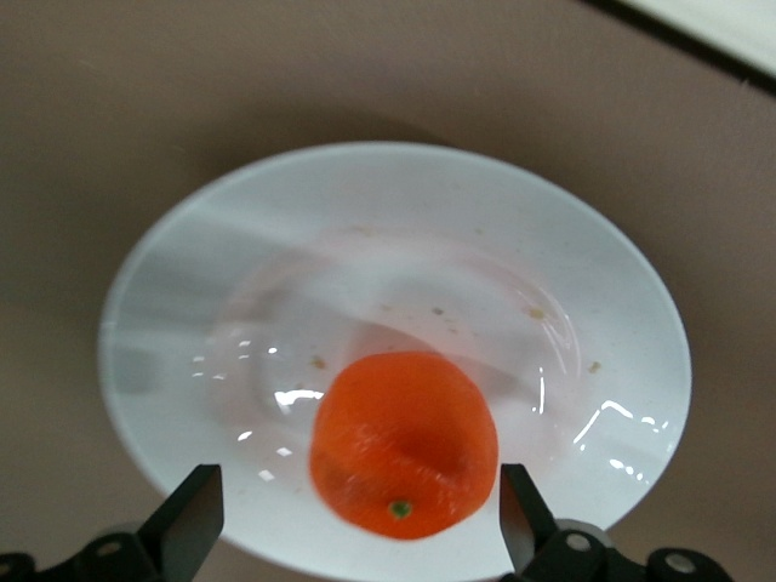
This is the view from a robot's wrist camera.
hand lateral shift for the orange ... 1.4 centimeters right
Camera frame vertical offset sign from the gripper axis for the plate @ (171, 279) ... up
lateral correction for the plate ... 7.3 centimeters left
